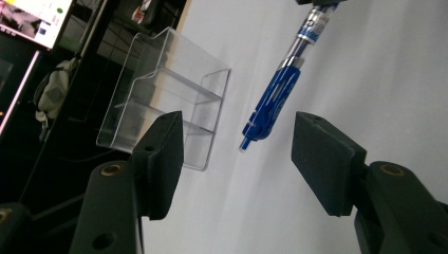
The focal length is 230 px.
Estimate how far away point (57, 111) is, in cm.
100.6
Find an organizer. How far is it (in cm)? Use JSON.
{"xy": [173, 76], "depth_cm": 22.5}
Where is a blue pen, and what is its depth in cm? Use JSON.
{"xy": [257, 129], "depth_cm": 14.2}
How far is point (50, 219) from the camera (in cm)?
6.3
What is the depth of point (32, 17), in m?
1.23
